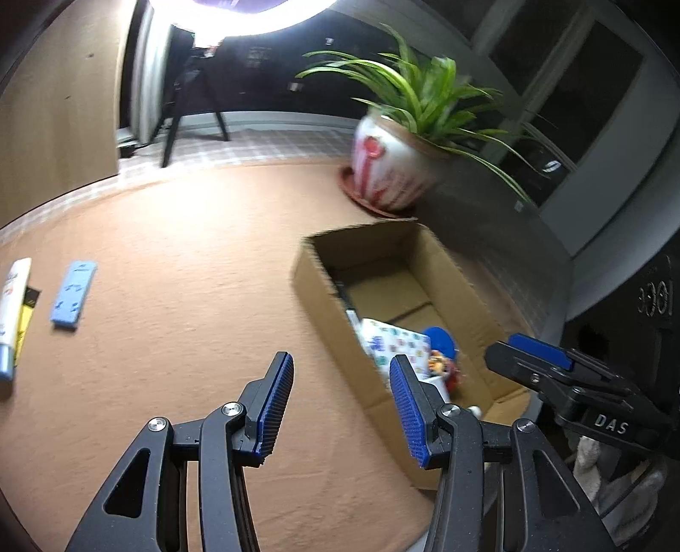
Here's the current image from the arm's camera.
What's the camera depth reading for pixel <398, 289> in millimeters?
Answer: 317
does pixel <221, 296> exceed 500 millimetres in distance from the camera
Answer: No
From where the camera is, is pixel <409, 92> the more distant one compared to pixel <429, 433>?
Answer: Yes
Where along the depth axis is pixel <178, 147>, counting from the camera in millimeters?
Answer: 362
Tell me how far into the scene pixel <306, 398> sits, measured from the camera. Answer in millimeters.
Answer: 208
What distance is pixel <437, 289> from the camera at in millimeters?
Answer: 317
